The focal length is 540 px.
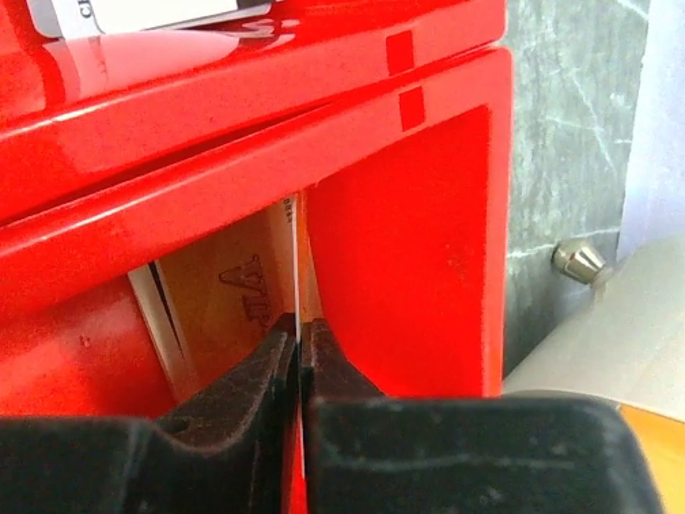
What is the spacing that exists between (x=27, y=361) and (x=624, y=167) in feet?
1.294

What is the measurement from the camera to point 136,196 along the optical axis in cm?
6.8

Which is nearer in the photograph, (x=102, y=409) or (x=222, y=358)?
(x=102, y=409)

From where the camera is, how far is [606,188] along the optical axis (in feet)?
1.242

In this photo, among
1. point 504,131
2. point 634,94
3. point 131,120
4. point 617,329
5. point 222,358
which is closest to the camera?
point 131,120

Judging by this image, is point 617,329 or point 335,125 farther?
point 617,329

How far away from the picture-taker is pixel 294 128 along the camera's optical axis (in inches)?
3.30

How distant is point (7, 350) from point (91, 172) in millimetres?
93

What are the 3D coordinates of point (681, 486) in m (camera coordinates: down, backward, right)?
(0.078, -0.184, 0.115)

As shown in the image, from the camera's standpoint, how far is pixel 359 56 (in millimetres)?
89

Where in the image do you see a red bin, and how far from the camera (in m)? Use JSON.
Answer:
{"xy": [408, 223], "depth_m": 0.149}

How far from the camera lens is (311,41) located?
86mm

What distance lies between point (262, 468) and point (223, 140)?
46mm

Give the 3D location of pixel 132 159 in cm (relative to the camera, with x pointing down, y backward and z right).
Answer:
(-1.3, -6.8, -2.7)

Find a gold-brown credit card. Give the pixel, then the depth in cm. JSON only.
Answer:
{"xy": [224, 288], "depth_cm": 17.0}

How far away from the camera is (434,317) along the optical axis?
0.517ft

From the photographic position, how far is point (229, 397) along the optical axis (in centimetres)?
8.7

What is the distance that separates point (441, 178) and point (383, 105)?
44mm

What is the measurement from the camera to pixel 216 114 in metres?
0.074
